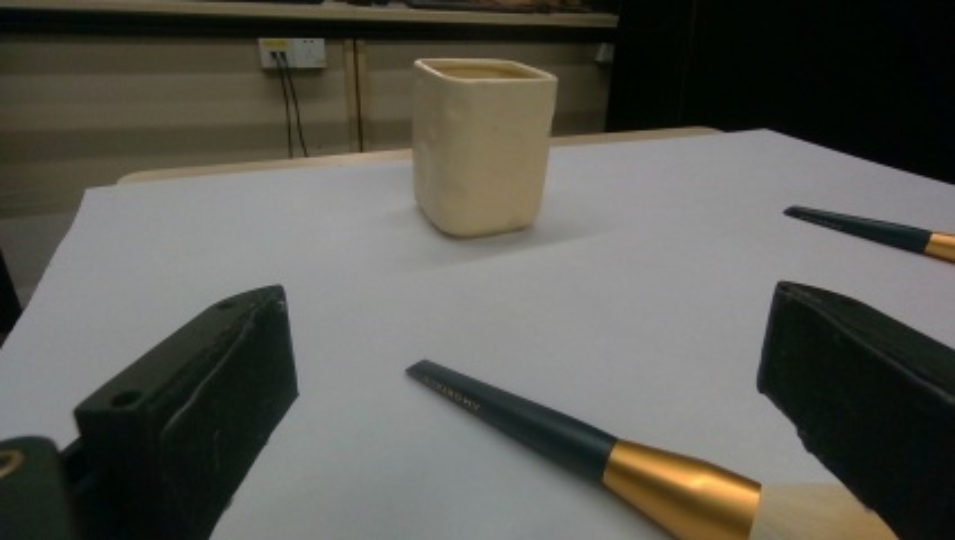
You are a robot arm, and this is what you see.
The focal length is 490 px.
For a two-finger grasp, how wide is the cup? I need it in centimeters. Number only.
9.5
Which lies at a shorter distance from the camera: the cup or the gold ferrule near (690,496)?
gold ferrule
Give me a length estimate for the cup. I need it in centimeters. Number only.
13.3
